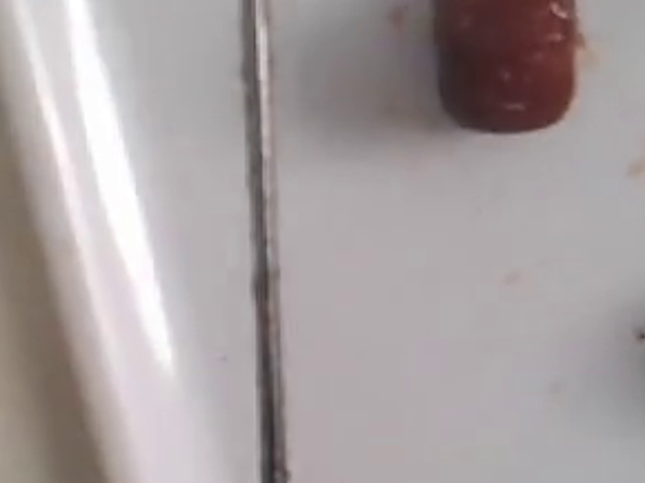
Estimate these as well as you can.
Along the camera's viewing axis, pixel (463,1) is 16.0 centimetres out.
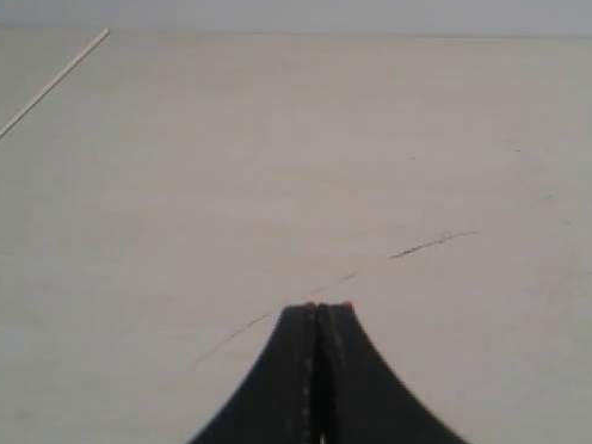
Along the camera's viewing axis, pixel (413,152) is 47.3 centimetres out.
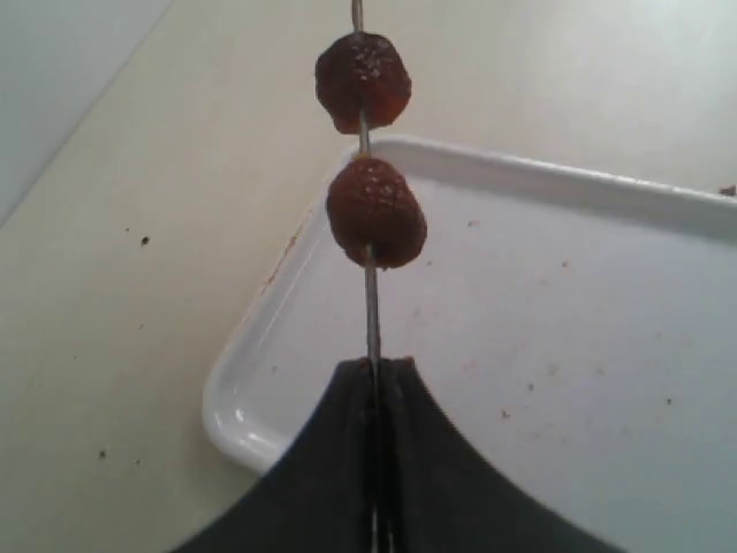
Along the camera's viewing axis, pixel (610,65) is 34.3 centimetres out.
